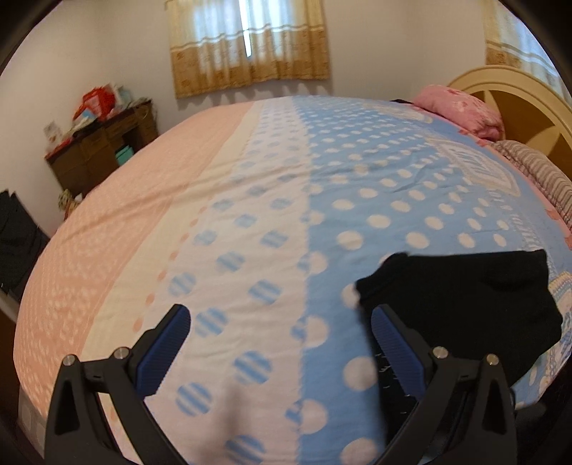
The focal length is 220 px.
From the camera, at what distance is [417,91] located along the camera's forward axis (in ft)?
4.97

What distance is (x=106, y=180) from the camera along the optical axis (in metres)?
0.47

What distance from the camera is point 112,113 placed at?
1.28 metres

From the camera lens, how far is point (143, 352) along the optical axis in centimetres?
6.4

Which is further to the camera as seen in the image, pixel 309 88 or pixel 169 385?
pixel 309 88

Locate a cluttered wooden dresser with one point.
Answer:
(100, 150)

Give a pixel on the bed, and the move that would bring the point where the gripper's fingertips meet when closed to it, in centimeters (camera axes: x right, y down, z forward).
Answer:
[250, 222], offset (-3.7, -6.3, 15.1)

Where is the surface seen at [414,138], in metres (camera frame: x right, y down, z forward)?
(0.403, -0.314, 0.505)

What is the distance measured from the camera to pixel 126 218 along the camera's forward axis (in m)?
0.30

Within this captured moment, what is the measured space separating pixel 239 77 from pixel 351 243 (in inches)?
84.05

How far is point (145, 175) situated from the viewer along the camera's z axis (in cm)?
43.3

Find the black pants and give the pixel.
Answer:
[465, 304]

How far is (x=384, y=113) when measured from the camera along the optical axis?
2.503ft

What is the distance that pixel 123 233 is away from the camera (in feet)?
0.91

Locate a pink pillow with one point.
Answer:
[461,107]

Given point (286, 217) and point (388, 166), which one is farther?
point (388, 166)

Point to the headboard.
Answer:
(529,104)

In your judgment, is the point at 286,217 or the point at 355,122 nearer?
the point at 286,217

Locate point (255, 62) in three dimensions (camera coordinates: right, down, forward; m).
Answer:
(-0.222, -1.685, 1.506)

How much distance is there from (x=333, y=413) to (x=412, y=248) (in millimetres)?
195

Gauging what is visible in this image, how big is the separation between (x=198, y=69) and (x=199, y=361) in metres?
2.34

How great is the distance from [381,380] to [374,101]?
144.4 centimetres
